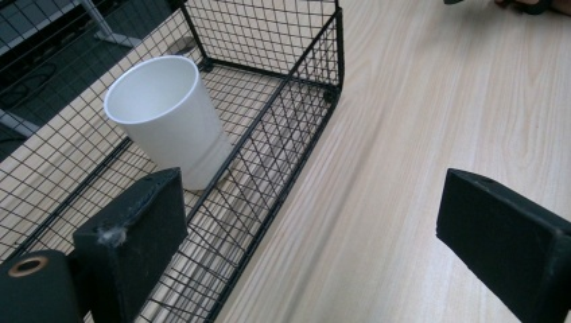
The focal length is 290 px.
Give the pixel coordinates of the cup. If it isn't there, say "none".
(167, 113)

